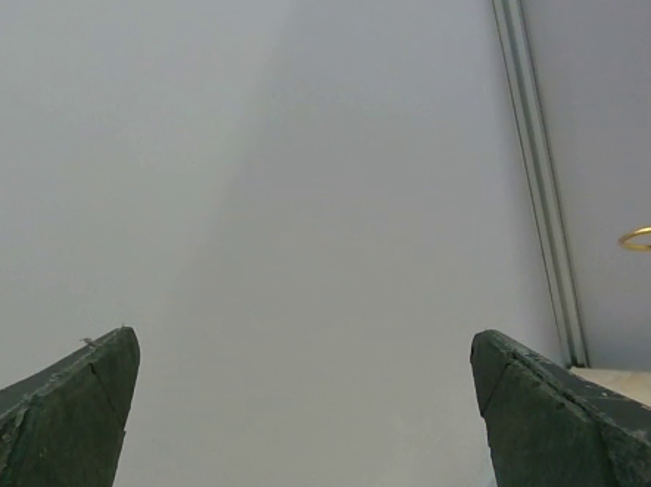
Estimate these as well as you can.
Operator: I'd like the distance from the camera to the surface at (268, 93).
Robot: Somewhere near 45.8cm.
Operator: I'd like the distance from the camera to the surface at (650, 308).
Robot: Somewhere near 80.7cm.
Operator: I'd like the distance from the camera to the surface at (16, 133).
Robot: Somewhere near 30.8cm.
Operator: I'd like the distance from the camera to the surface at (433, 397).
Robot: Somewhere near 61.0cm.
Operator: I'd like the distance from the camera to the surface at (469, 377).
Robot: Somewhere near 66.9cm.
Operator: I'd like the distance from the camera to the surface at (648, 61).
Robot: Somewhere near 71.5cm.
